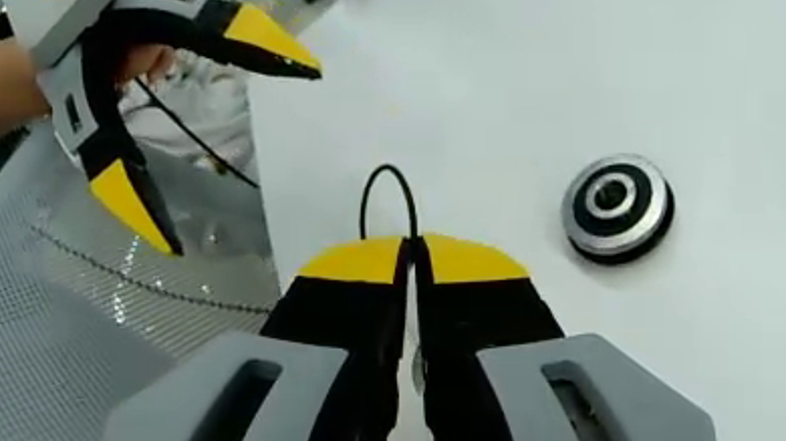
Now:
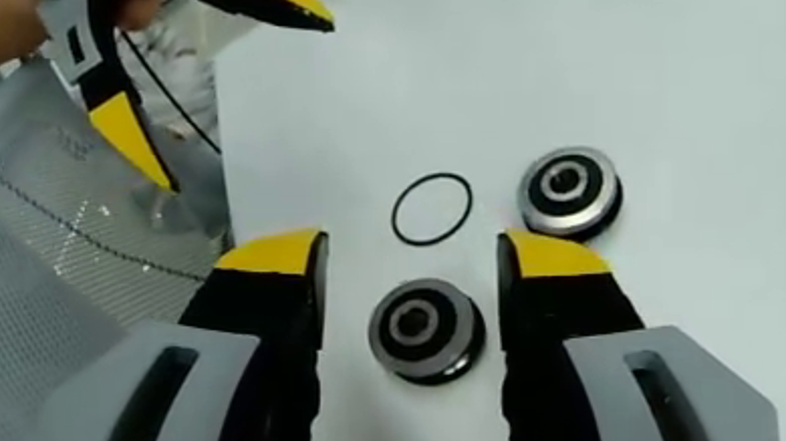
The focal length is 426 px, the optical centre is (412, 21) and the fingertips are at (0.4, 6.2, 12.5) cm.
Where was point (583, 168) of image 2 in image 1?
[629, 179]
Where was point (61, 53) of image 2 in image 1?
[61, 122]
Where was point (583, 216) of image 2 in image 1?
[632, 234]
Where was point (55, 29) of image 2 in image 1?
[53, 98]
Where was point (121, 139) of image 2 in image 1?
[121, 208]
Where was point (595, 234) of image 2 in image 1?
[645, 252]
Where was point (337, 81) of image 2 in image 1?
[371, 101]
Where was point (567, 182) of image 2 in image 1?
[613, 196]
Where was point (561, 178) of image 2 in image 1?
[606, 192]
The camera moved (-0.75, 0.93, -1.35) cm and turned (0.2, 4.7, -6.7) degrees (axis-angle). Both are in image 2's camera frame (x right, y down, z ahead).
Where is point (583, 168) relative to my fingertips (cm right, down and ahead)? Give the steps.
Match in image 1: (629, 179)
Lens distortion: too large to triangulate
Depth ≈ 15.5 cm
Right of the camera ≈ 6.9 cm
Down from the camera ≈ 5.9 cm
From the fingertips = (right, down, depth) - fingertips = (6.9, 5.9, 15.5) - (0.4, 6.2, 12.5) = (6.5, -0.3, 3.0) cm
Would closing now pinch that exact spot? no
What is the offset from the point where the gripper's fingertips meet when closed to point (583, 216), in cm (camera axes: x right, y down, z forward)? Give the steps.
Match in image 1: (632, 234)
Lens distortion: too large to triangulate
Depth ≈ 13.9 cm
Right of the camera ≈ 6.4 cm
Down from the camera ≈ 7.3 cm
From the fingertips = (right, down, depth) - fingertips = (6.4, 7.3, 13.9) - (0.4, 6.2, 12.5) = (6.0, 1.1, 1.4) cm
Would closing now pinch that exact spot? no
